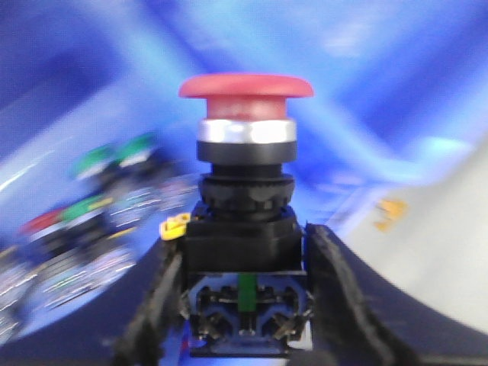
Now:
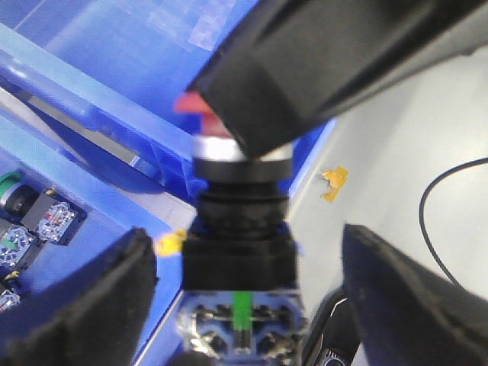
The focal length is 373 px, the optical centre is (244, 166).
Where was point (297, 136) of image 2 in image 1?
moved
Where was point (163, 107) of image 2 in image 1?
hidden
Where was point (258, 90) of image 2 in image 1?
moved
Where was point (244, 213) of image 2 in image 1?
moved
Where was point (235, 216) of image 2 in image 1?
moved
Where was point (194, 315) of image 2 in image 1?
moved
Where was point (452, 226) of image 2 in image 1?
out of view
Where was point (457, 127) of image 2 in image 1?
out of view
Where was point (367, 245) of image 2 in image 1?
on the gripper
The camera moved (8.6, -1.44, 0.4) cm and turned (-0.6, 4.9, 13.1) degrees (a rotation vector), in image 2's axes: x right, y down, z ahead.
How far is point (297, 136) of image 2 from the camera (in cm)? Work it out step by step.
Match in image 1: it moved, so can't triangulate
Estimated depth ≈ 8.8 cm
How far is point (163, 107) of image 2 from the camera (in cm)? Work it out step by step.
Match in image 1: hidden, so can't triangulate
Estimated depth ≈ 41.5 cm
